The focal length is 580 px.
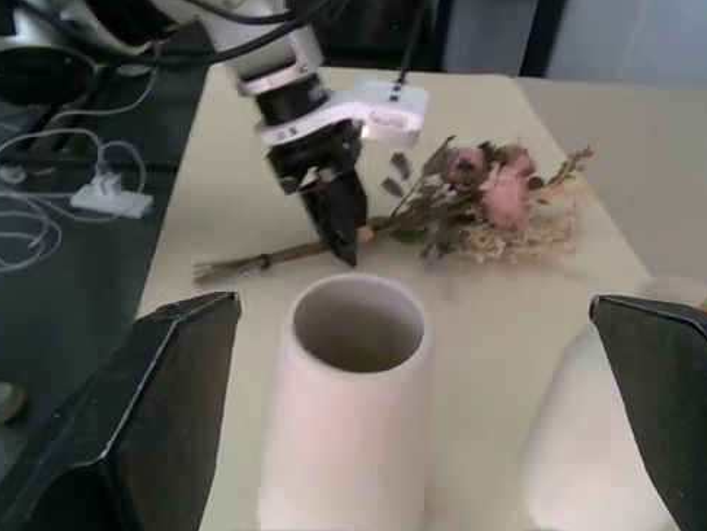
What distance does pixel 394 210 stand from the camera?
51.3 cm

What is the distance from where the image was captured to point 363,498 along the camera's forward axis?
0.775 feet

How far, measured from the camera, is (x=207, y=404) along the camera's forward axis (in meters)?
0.087

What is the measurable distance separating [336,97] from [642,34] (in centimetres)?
90.1

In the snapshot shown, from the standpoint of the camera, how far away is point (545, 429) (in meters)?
0.278

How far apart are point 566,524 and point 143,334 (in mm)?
276

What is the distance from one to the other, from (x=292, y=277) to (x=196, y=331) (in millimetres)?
353

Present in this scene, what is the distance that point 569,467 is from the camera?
0.881 feet

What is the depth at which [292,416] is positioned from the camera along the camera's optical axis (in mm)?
227

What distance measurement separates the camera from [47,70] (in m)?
0.355

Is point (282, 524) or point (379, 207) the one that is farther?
point (379, 207)

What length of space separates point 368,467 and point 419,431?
0.97 inches

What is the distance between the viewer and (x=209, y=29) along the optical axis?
1.170 feet

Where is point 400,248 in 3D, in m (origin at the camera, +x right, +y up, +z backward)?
(0.038, 0.014, -0.467)

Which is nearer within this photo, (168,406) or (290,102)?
(168,406)

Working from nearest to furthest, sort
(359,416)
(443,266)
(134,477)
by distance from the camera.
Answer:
(134,477)
(359,416)
(443,266)

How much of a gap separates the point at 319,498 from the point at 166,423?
0.186 meters

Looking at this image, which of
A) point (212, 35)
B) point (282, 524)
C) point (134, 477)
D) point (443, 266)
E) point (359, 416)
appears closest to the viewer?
point (134, 477)

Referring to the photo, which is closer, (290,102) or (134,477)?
(134,477)

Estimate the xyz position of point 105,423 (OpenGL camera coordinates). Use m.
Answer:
(-0.026, -0.017, -0.062)

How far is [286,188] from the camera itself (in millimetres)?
416

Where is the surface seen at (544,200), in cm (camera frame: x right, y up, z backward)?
(17.8, 6.1, -53.1)

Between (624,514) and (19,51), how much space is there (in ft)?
1.352
